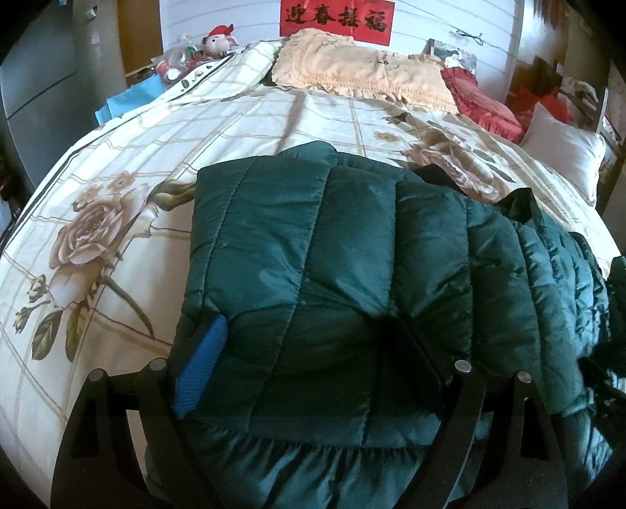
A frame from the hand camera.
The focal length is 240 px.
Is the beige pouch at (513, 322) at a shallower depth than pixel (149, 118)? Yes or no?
no beige pouch visible
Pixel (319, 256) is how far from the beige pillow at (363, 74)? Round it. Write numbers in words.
eighty centimetres
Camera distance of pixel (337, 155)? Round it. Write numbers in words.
nineteen centimetres
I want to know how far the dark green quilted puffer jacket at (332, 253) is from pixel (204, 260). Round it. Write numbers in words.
six centimetres
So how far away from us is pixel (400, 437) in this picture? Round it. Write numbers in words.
seven centimetres
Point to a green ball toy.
no green ball toy in this image
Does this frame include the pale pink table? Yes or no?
no
